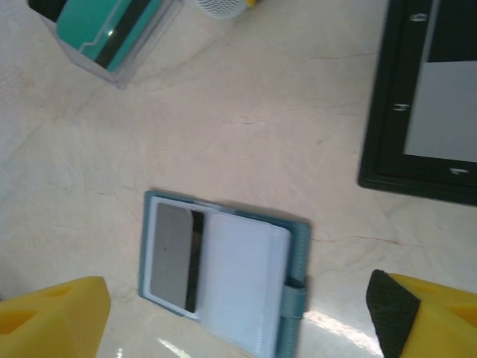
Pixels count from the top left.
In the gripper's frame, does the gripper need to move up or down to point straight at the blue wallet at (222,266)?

down

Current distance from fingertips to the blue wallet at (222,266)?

133 mm

